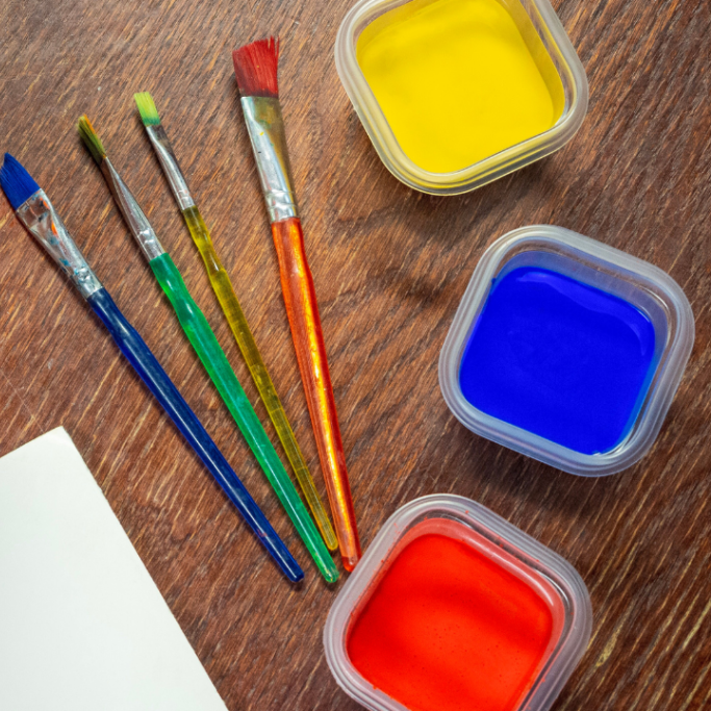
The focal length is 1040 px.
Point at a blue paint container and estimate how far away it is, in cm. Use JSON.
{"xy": [567, 350], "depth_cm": 33.9}
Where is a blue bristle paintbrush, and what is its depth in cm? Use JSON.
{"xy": [135, 349], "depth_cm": 33.5}
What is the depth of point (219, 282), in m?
0.343
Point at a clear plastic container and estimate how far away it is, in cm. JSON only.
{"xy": [597, 276], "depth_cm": 34.6}
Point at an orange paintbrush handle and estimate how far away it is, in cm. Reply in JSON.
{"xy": [316, 381], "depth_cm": 34.0}
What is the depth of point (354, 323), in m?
0.347
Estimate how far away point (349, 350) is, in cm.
34.6
